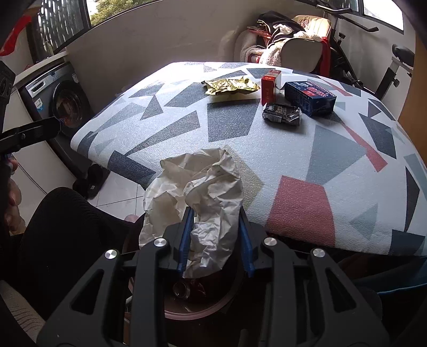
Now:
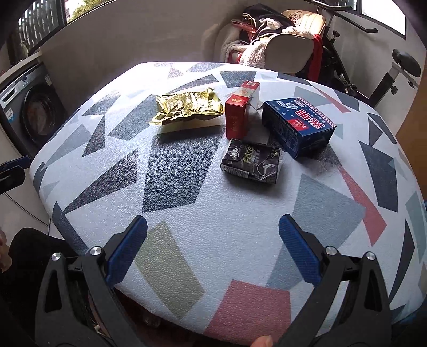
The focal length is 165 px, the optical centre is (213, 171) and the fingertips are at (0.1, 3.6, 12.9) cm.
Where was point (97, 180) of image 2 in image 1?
[162, 129]
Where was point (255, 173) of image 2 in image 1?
[285, 118]
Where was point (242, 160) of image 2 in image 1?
[276, 111]
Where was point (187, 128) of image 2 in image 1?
[232, 100]
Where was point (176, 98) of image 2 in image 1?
[221, 81]
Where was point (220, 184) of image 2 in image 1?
[263, 126]
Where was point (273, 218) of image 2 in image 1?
[301, 144]
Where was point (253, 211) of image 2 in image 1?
[287, 139]
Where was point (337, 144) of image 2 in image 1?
[340, 112]
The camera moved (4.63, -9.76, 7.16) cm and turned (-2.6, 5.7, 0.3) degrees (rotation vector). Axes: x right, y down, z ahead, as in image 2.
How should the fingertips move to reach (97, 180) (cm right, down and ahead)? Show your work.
In image 1: (162, 129)
Lens distortion: too large to triangulate
Estimated depth: about 19.1 cm
Right of the camera: about -16.5 cm
Down from the camera: about 1.3 cm
Offset = (right, down, depth) - fingertips = (-16.5, 1.3, 19.1) - (0.1, 3.6, 12.9) = (-16.6, -2.3, 6.2) cm
Between the fingers? no
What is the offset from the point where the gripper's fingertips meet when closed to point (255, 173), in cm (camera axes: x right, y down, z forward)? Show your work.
In image 1: (285, 118)
Lens distortion: too large to triangulate
Estimated depth: about 16.7 cm
Right of the camera: about 4.4 cm
Down from the camera: about 0.3 cm
Offset = (right, down, depth) - fingertips = (4.4, 0.3, 16.7) - (0.1, 3.6, 12.9) = (4.3, -3.3, 3.8) cm
Between the fingers? no
